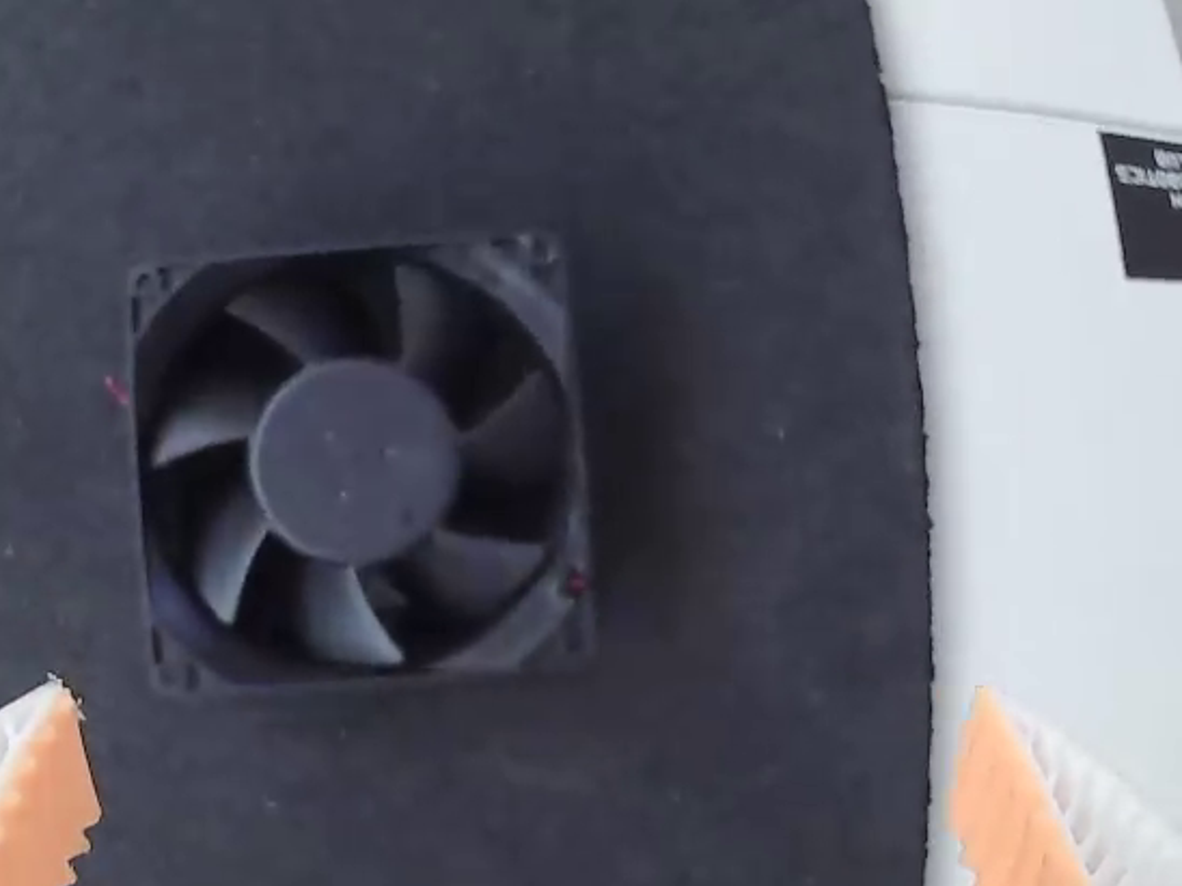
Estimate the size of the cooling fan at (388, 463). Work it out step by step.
Physical size ~ 9.2 cm
Edge pixels: (141, 485), (580, 447)
Size in pixels = sqrt((580 - 141)**2 + (485 - 447)**2) = 441 px
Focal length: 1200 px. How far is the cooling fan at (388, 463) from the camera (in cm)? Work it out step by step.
Distance = focal length * physical size / size in pixels = 1200 * 9.2 / 441 = 25.0 cm
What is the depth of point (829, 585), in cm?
28.2
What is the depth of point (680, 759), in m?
0.280
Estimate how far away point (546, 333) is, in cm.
24.6
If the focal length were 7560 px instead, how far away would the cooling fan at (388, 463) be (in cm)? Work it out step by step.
Distance = focal length * physical size / size in pixels = 7560 * 9.2 / 441 = 157.7 cm
